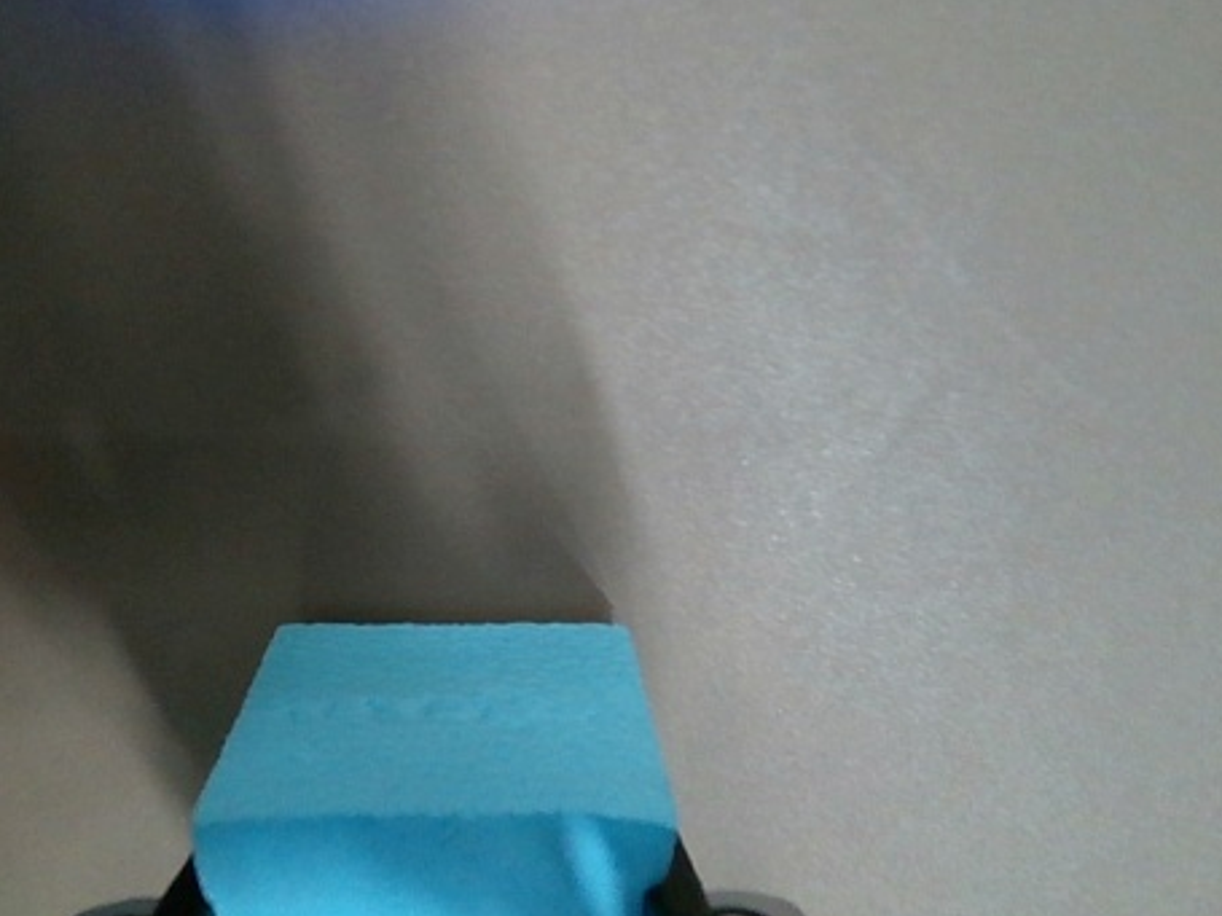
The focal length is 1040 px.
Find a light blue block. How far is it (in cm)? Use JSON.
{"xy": [436, 834], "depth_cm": 11.9}
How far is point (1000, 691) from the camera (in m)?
0.186
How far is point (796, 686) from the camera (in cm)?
18.5
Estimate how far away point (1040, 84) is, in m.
0.157
